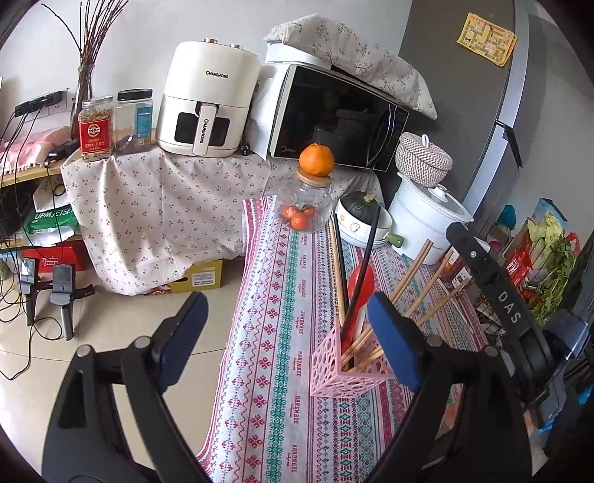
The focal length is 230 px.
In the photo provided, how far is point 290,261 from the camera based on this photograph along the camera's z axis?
1.470ft

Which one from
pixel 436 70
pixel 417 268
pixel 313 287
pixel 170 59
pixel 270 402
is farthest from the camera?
pixel 436 70

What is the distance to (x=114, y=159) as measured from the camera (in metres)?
0.404

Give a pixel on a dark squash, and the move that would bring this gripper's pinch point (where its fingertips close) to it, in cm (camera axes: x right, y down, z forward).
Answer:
(362, 219), offset (17.3, -6.9, 37.6)

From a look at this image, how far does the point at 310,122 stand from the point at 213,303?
0.595 meters

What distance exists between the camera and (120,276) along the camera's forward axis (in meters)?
0.507

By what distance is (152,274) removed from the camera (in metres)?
0.515

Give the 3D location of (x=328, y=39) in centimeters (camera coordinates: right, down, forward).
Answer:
(9.1, -42.5, 35.8)

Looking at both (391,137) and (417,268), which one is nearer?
(417,268)

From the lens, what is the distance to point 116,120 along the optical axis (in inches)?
14.75

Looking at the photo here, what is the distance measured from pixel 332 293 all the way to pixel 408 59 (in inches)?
41.10

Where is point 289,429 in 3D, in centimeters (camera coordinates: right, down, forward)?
(0.3, 23.8, 20.2)

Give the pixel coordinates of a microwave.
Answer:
(333, 114)

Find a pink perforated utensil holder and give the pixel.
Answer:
(349, 368)

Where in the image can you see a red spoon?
[360,286]

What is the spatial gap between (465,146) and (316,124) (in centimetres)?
56.7

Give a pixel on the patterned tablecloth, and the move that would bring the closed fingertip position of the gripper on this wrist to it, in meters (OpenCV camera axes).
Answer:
(282,334), offset (-0.007, 0.114, 0.188)

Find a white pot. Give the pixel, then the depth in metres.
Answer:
(426, 222), 0.484 metres

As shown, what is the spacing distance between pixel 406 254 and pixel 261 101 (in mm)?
557

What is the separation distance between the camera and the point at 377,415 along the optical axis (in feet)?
0.750

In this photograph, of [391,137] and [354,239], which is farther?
[391,137]

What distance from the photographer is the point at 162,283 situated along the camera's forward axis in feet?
1.750

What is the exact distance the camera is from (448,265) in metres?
0.497
